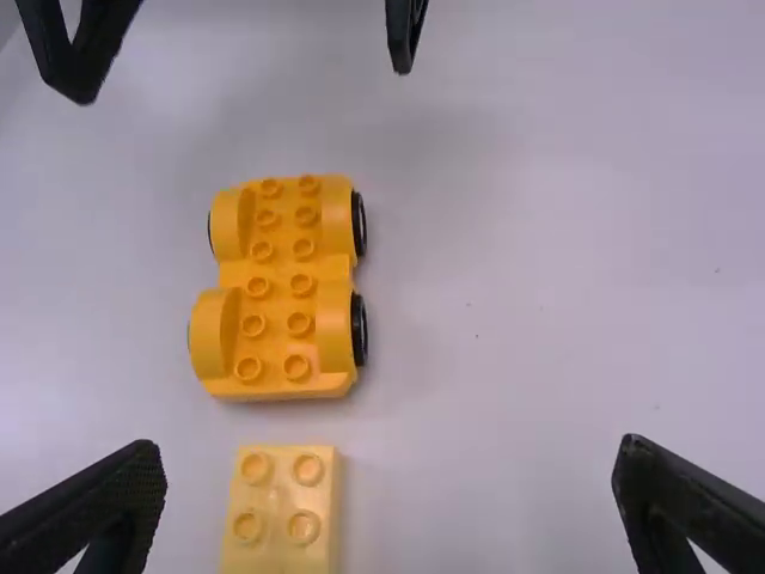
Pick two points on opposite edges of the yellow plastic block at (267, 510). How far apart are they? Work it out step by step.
Actual size ≈ 3.4 cm
Endpoints: (228, 510), (337, 510)
Size in the image = 337 − 228 = 109 px
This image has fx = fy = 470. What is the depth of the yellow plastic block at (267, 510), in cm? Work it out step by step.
Depth = focal length × actual size / size in the image = 470 × 3.4 / 109 = 14.7 cm
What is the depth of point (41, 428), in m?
0.18
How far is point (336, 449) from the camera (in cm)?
15.8
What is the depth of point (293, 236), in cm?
19.1
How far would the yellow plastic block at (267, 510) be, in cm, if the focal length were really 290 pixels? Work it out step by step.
Depth = focal length × actual size / size in the image = 290 × 3.4 / 109 = 9.0 cm
